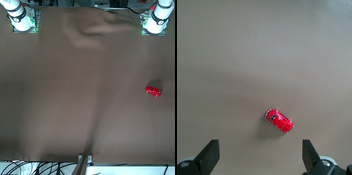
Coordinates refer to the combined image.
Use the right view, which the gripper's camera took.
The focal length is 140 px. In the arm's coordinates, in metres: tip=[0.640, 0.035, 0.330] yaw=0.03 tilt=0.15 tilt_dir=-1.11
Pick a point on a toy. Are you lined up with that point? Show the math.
Toy: pixel (279, 120)
Spot straight below the gripper: (260, 85)
Gap right in the picture ~ 0.060 m
Gap up in the picture ~ -0.122 m
Picture right, in the arm's axes = (cos(yaw), sin(yaw)) = (cos(0.03), sin(0.03)) = (1.000, 0.030)
Picture up, in the arm's axes = (-sin(yaw), cos(yaw)) = (-0.030, 1.000)
Move = gap right * picture right + gap up * picture up = 0.060 * (1.000, 0.030) + (-0.122) * (-0.030, 1.000) = (0.064, -0.120) m
Target = tip + move = (0.640, 0.035) + (0.064, -0.120) = (0.704, -0.085) m
Length of the move = sqrt(0.064**2 + (-0.120)**2) = 0.136 m
Lined up (within 0.02 m)? 0.136 >= 0.02, so no
